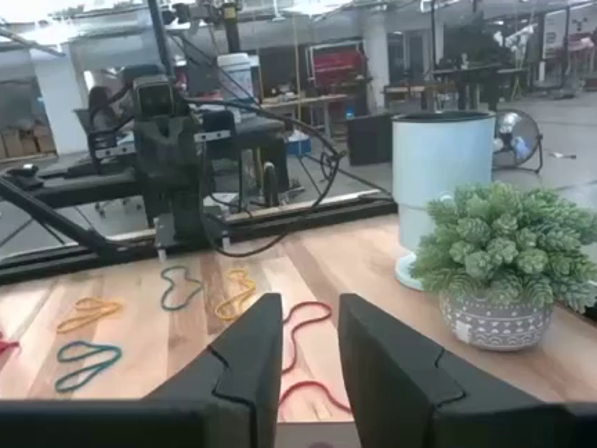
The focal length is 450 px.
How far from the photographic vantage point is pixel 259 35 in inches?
151.83

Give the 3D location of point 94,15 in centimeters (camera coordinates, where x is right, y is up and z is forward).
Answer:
(-174.9, 178.2, 374.9)

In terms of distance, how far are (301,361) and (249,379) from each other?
373mm

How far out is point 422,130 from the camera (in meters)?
0.47

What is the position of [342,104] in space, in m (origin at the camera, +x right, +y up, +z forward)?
(0.385, 1.082, 4.132)

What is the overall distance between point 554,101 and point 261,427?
5.07 m

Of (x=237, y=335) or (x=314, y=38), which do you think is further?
(x=314, y=38)

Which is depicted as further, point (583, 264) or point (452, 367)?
point (583, 264)

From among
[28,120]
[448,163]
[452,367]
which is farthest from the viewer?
[28,120]

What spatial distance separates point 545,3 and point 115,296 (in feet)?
15.70

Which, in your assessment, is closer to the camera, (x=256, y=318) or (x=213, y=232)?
(x=256, y=318)

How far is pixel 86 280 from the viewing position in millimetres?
675

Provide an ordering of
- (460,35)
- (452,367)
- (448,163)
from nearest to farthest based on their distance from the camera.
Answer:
(452,367) → (448,163) → (460,35)

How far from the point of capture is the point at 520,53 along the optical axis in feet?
13.88

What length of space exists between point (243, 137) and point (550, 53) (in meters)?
4.10

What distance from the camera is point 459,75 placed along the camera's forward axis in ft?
13.78

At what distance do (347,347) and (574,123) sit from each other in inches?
198.50

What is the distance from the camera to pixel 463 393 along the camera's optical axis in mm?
62

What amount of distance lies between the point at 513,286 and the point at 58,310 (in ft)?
1.76

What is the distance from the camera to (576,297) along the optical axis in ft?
1.16

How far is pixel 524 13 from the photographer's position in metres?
4.16

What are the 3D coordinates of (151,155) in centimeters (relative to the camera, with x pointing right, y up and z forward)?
(-18.1, 8.4, 54.2)

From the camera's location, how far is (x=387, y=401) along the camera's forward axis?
76mm
